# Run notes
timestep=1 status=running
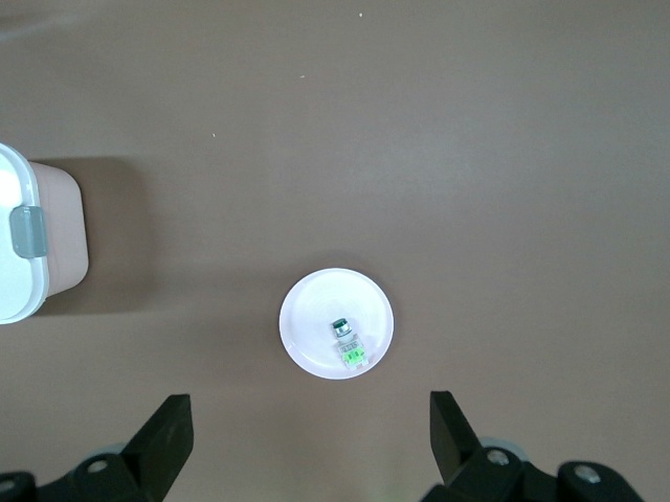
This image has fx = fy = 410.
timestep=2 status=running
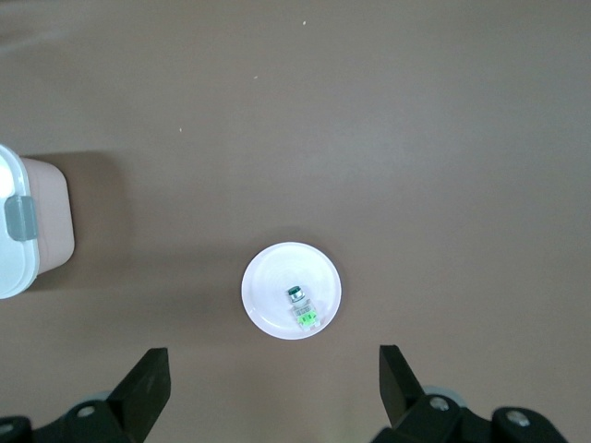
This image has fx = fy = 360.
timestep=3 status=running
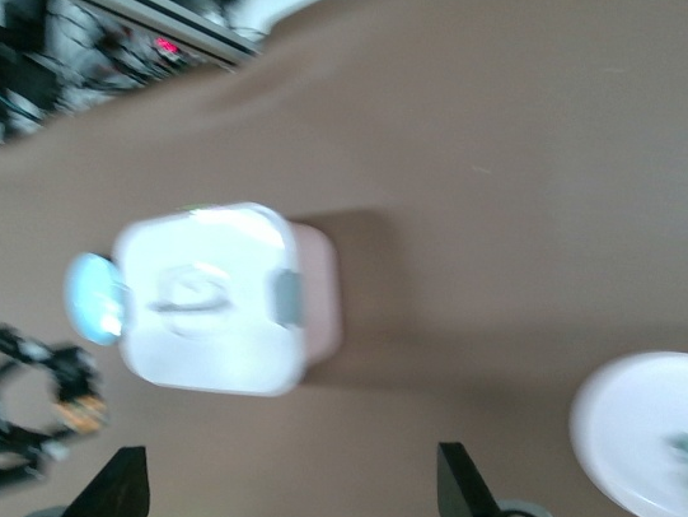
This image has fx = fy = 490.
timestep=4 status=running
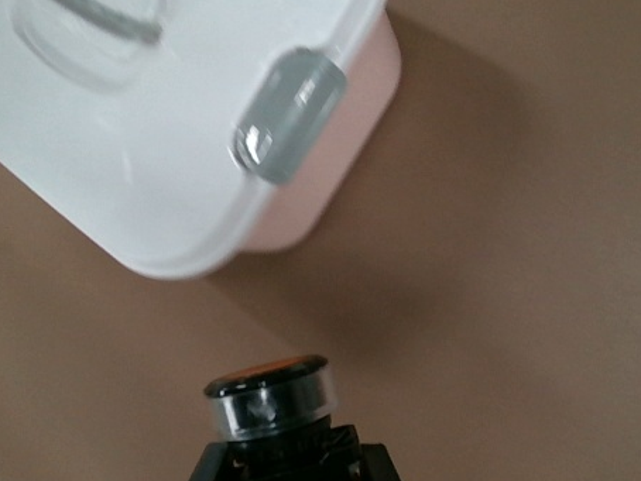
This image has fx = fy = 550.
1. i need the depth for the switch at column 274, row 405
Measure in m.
0.134m.
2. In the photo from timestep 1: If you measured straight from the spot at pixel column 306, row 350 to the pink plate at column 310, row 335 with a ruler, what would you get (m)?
0.027m.
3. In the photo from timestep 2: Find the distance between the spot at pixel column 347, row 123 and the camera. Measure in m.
0.647m.
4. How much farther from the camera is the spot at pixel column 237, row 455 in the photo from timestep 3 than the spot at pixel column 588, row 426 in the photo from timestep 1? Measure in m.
0.164m.
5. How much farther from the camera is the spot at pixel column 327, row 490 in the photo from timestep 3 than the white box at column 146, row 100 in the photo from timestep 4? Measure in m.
0.438m.
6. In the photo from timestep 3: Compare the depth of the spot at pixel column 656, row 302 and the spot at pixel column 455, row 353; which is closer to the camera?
The spot at pixel column 656, row 302.
